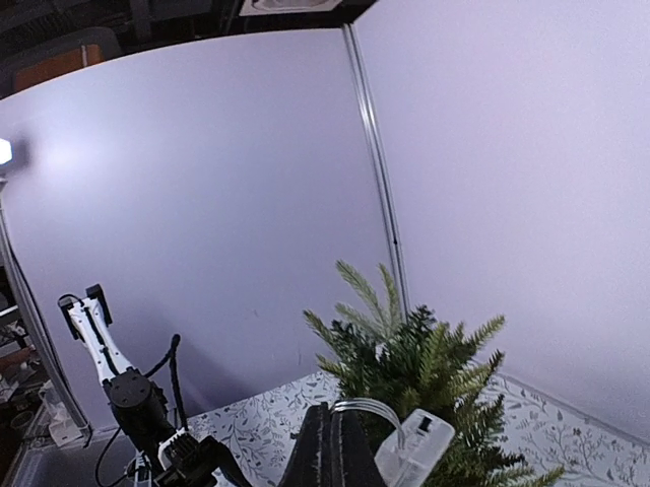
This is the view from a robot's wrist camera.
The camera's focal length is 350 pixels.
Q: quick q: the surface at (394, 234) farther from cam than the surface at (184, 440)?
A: Yes
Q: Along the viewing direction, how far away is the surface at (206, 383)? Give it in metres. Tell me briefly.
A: It's 0.857 m away.
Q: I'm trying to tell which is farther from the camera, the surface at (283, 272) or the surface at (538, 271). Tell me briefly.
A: The surface at (283, 272) sits farther back.
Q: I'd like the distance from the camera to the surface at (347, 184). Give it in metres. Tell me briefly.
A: It's about 0.957 m away.
